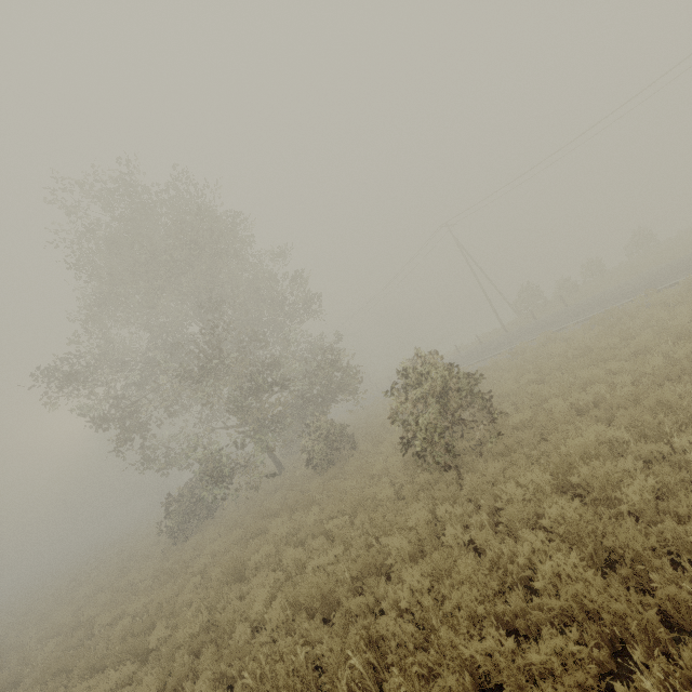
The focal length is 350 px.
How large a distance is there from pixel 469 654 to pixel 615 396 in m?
6.25

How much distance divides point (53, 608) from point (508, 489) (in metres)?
26.2

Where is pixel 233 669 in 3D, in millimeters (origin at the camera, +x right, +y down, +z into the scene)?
(-1976, 5663, 6051)

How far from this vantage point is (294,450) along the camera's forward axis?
2697 cm

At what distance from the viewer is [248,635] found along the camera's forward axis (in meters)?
6.91

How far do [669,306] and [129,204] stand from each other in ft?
82.4

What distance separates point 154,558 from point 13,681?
6.58 meters

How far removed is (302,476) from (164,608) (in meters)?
8.00

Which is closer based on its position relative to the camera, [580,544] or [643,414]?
[580,544]

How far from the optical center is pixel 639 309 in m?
14.0

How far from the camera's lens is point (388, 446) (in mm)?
14234

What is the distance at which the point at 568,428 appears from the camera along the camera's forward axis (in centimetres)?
788

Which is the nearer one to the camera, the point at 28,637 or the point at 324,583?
the point at 324,583

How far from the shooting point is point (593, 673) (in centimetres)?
323

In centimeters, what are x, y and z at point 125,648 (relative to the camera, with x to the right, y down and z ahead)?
(-562, 772, 884)

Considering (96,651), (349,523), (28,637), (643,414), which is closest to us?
(643,414)

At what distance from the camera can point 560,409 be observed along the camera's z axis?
8781 mm

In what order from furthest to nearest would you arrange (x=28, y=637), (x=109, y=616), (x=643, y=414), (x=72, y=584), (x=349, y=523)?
(x=72, y=584) → (x=28, y=637) → (x=109, y=616) → (x=349, y=523) → (x=643, y=414)

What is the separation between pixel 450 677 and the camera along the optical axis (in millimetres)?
3750

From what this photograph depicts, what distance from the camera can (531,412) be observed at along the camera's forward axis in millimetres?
9766

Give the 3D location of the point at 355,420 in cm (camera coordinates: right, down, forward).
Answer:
(70, 565, 2641)

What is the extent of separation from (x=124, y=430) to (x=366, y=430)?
41.4ft
